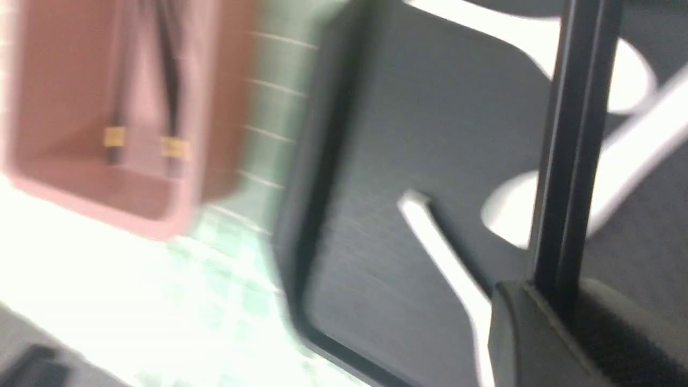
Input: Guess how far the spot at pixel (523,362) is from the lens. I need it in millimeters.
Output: I'd say 78 millimeters.
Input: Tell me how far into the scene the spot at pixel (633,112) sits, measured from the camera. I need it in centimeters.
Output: 28.5 centimeters, roughly.
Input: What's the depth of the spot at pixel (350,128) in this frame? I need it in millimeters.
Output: Maybe 371 millimeters.
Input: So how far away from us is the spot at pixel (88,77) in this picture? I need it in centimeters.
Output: I'd estimate 46.1 centimeters.
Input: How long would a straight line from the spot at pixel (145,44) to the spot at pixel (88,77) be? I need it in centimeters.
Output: That's roughly 6.1 centimeters.
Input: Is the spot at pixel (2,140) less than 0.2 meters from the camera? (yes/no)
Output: No
